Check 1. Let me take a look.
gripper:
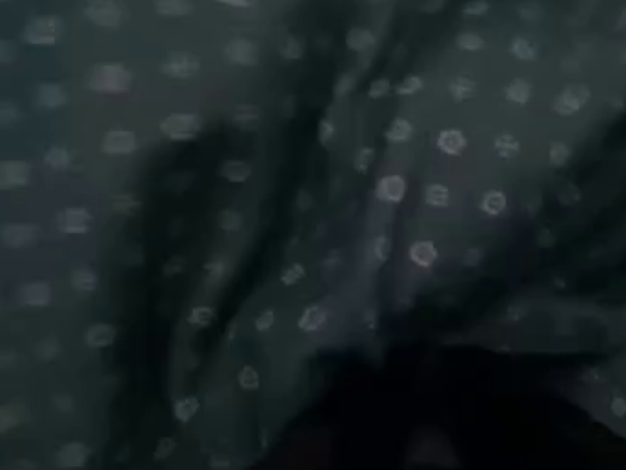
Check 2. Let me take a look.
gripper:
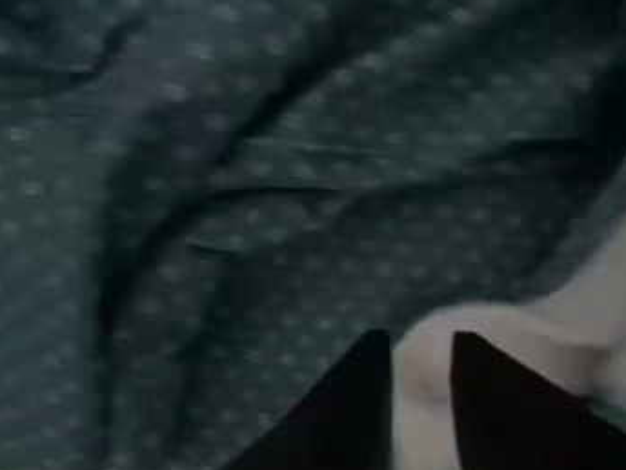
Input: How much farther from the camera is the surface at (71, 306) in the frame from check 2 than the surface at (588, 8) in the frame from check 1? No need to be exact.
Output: 8 cm
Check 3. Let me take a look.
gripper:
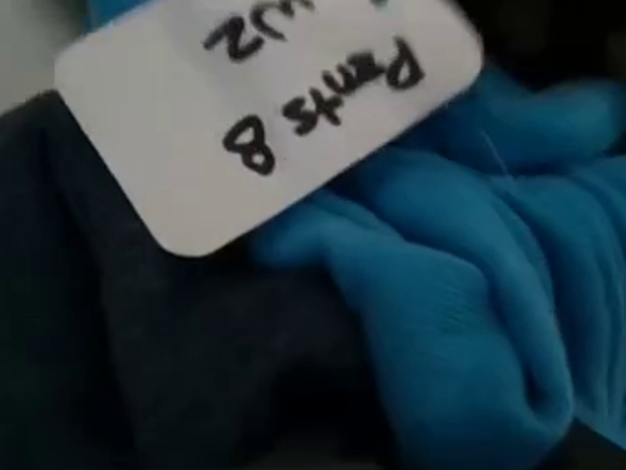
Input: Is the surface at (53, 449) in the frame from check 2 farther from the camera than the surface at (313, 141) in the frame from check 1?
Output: yes
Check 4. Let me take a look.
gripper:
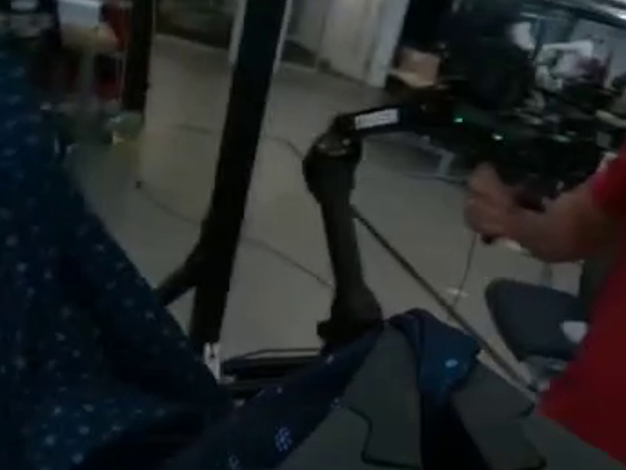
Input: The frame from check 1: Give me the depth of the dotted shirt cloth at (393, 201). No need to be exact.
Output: 9 cm
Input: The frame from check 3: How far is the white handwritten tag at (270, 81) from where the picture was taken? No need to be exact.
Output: 9 cm
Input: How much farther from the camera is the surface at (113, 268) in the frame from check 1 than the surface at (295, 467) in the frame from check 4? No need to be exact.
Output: 3 cm
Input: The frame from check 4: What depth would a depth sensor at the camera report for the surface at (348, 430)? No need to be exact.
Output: 7 cm
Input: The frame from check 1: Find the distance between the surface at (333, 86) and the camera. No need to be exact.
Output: 10 cm
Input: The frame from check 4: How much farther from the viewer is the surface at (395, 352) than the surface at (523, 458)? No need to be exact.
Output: 3 cm
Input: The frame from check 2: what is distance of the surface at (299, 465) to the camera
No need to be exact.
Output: 6 cm
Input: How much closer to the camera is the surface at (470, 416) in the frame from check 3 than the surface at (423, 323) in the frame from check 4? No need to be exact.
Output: 4 cm
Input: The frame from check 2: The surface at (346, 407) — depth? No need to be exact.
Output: 8 cm
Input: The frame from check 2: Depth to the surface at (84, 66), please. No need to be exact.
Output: 18 cm
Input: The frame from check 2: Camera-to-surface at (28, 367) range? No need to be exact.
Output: 18 cm
